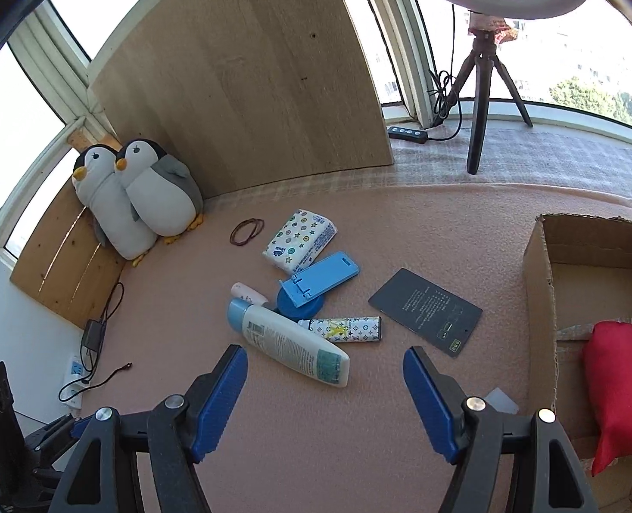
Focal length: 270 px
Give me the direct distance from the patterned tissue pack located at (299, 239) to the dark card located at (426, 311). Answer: 15.4 cm
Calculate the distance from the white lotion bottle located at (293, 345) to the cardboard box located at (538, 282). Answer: 20.8 cm
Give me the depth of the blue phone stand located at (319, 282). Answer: 26.6 cm
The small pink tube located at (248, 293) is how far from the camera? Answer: 29.4 cm
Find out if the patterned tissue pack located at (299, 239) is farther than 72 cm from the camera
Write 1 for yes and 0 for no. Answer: 0
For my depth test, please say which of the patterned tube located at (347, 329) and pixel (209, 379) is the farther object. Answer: the patterned tube located at (347, 329)
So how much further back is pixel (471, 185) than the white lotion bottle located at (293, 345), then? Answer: 6.1 cm
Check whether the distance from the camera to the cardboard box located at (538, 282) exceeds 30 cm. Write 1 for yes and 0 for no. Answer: 0
